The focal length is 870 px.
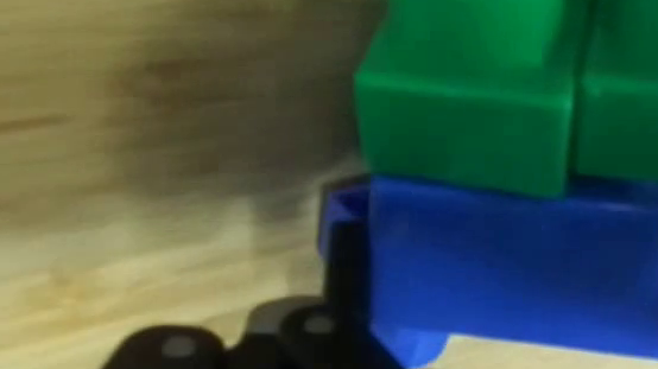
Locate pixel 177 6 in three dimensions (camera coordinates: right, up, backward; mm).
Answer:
(-25, 30, -148)

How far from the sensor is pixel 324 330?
12.0cm

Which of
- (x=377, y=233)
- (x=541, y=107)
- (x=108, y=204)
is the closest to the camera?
(x=541, y=107)

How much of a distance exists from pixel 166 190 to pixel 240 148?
0.016 meters

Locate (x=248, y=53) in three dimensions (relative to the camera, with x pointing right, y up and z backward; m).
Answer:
(-0.014, 0.024, -0.160)

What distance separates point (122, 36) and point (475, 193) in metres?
0.064

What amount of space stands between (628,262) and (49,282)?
102 mm

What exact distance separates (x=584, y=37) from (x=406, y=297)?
51 mm

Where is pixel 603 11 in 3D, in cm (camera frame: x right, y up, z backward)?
(3.9, 2.5, -12.2)

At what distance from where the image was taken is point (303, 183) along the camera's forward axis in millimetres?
184

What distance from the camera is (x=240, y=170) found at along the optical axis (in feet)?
0.569

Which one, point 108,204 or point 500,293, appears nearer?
point 500,293

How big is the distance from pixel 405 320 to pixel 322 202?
0.046m

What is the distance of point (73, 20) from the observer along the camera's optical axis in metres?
0.140

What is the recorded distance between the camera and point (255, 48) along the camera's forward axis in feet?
0.525

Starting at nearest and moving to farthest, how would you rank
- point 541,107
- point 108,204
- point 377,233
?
point 541,107 < point 377,233 < point 108,204

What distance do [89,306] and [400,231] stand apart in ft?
0.226

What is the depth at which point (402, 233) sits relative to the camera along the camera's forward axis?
0.444ft

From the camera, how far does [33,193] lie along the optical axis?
152 mm

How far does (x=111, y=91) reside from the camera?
0.149 metres

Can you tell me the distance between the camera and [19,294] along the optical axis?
6.36 inches

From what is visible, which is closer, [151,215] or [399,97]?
[399,97]
